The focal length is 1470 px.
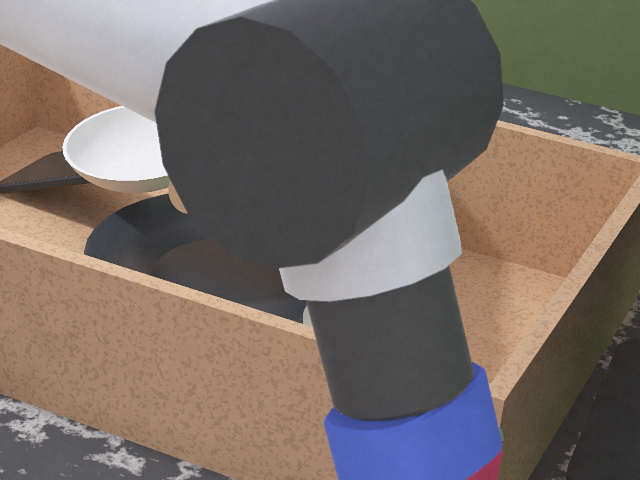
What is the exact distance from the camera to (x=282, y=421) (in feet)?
2.994

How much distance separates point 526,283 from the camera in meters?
1.214

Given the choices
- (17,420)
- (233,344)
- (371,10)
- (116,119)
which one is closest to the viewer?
(371,10)

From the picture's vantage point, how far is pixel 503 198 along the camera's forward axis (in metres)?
1.225

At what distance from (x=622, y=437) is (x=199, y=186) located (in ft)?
1.700

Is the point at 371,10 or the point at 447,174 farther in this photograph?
the point at 447,174

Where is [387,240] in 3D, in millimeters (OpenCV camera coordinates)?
(27, 0, 584)

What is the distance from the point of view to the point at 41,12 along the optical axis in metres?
0.628

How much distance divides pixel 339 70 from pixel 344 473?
0.610ft

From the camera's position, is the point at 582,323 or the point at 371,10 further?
the point at 582,323

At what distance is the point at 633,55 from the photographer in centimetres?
156.1

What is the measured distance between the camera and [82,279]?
0.938 m

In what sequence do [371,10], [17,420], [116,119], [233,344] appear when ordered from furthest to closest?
[116,119] > [17,420] > [233,344] > [371,10]

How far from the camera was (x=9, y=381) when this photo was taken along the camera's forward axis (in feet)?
3.288

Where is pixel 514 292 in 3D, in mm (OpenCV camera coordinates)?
(158, 43, 1198)

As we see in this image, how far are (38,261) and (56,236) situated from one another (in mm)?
269

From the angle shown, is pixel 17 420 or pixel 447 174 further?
pixel 17 420

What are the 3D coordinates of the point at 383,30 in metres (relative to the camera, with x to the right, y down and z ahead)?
(0.024, -0.081, 0.568)

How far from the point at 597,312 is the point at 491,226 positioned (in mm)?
206

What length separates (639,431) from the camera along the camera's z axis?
40.16 inches

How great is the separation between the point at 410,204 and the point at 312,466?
0.367 meters

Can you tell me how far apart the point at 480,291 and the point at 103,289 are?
1.225ft

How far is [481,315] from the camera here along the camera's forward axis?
45.66 inches
